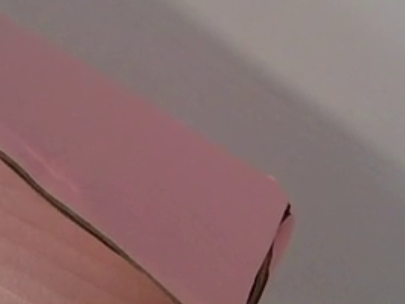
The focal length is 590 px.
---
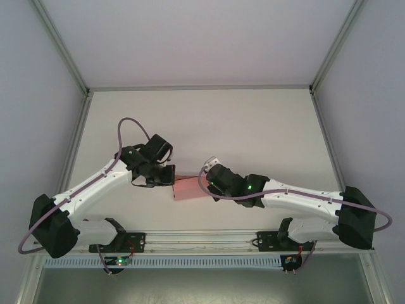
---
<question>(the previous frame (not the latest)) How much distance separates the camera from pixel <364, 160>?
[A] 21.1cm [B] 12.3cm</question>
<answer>A</answer>
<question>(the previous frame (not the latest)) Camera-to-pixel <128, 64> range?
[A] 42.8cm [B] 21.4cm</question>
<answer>B</answer>
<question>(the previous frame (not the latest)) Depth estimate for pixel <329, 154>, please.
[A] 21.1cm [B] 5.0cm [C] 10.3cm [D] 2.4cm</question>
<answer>A</answer>
